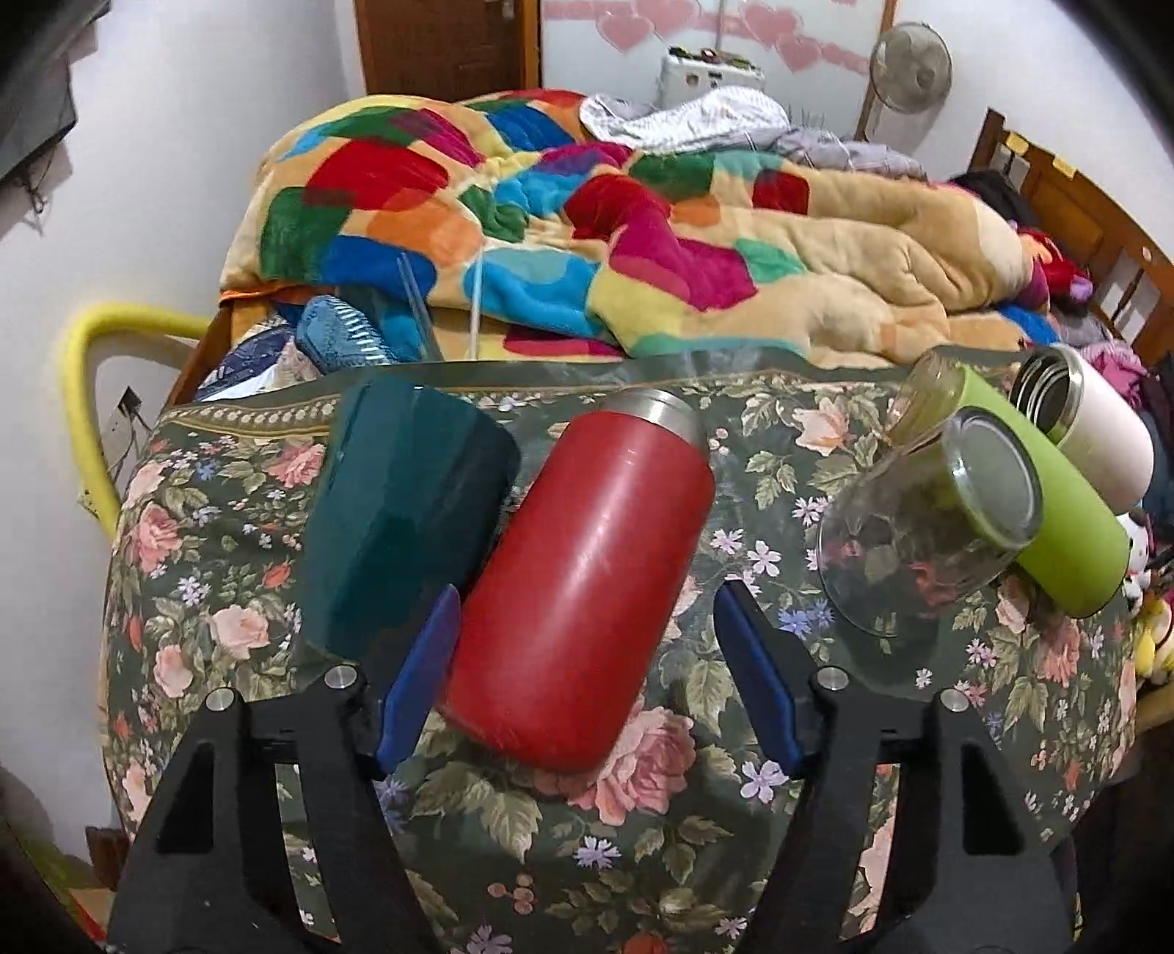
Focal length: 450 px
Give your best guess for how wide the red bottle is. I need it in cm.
about 5.5 cm
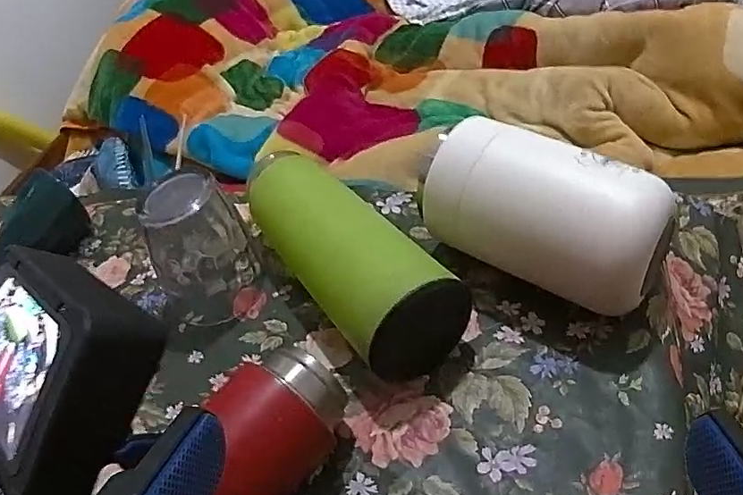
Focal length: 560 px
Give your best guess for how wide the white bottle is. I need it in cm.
about 7.8 cm
